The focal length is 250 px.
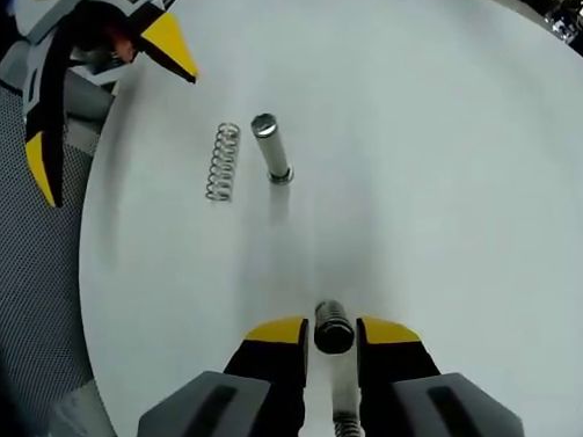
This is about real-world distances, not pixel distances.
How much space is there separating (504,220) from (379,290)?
11.6cm

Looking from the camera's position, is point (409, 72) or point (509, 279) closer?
point (509, 279)

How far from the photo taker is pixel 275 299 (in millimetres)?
141

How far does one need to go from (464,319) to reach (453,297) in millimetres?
19

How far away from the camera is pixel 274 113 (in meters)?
0.17

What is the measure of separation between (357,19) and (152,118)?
0.754ft

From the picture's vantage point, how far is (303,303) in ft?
0.46

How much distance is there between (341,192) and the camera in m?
0.15

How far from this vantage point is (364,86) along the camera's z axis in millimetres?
169

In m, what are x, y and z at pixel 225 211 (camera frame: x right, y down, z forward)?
(-0.043, -0.004, 0.156)

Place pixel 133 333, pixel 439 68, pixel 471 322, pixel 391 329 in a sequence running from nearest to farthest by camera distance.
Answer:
pixel 391 329 < pixel 471 322 < pixel 133 333 < pixel 439 68

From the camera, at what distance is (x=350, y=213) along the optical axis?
0.15 meters

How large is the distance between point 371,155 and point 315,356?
0.440ft

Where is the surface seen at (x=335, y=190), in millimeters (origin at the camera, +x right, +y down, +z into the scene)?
(28, -18, 152)

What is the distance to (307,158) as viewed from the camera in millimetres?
159

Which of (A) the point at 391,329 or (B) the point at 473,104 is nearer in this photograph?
(A) the point at 391,329

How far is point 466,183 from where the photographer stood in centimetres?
14.4

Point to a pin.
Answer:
(334, 329)
